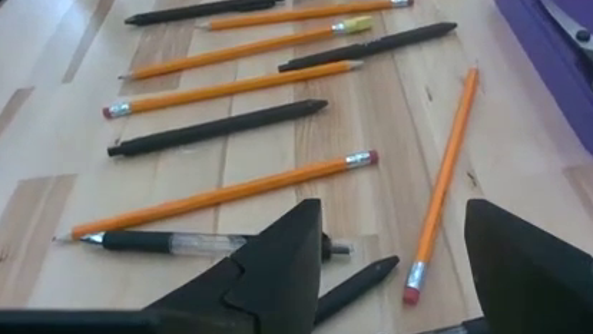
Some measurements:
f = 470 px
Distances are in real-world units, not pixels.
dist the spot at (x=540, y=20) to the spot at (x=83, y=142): 0.317 metres
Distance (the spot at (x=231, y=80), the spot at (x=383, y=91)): 0.113 metres
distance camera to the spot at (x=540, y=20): 0.289 metres
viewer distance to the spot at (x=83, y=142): 0.328 metres
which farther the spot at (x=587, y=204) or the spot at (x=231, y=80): The spot at (x=231, y=80)
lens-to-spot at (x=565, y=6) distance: 0.350 metres
